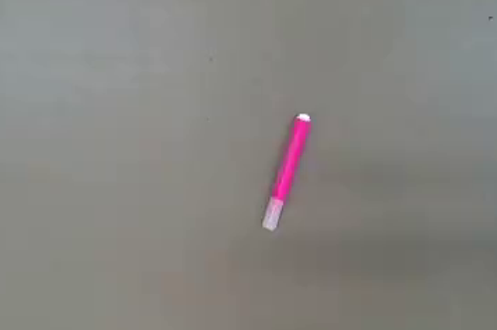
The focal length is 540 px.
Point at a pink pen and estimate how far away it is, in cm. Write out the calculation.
Position in the image: (303, 121)
Edges: (268, 230), (305, 114)
Size in the image = √((305 − 268)² + (230 − 114)²) = 122 px
Actual size ≈ 13.3 cm
Distance = focal length × actual size ÷ size in the image = 540 × 13.3 ÷ 122 = 58.9 cm
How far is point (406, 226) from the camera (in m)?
0.607
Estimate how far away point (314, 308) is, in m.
0.627
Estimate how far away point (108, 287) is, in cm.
63.2
